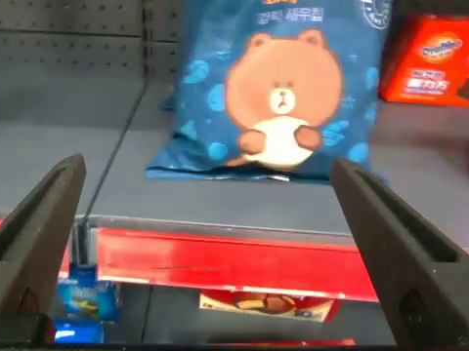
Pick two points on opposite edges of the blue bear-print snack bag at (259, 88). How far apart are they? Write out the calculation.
Real span ≈ 16.4 cm
Endpoints: (176, 88), (376, 90)
Span in the image = √((376 - 176)² + (90 - 88)²) = 200 px
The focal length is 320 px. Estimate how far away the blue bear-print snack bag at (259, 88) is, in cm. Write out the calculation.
Depth = focal length × real span / span in the image = 320 × 16.4 / 200 = 26.2 cm
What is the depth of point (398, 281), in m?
0.083
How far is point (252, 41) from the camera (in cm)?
25.9
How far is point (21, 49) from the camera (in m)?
0.468
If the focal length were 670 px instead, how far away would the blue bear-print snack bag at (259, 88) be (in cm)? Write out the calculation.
Depth = focal length × real span / span in the image = 670 × 16.4 / 200 = 54.9 cm
